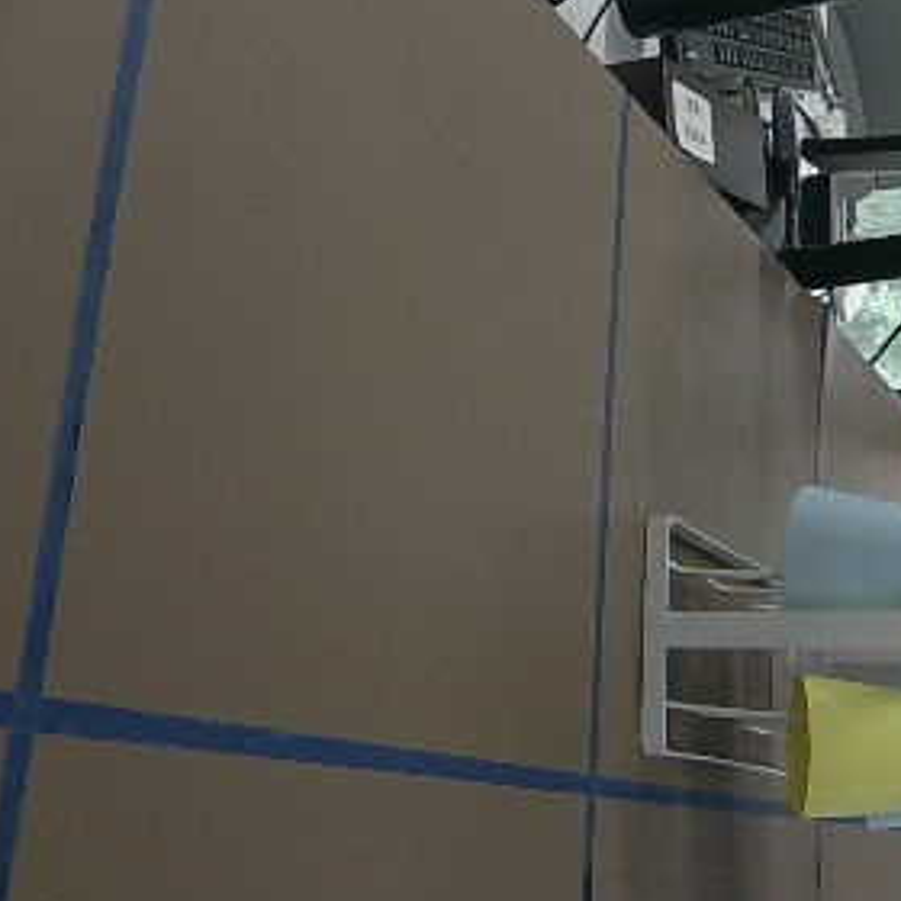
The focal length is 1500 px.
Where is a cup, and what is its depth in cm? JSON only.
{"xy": [860, 551], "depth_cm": 81.9}
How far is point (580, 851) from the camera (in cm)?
73.6
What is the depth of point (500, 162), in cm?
74.2
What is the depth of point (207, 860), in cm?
49.0
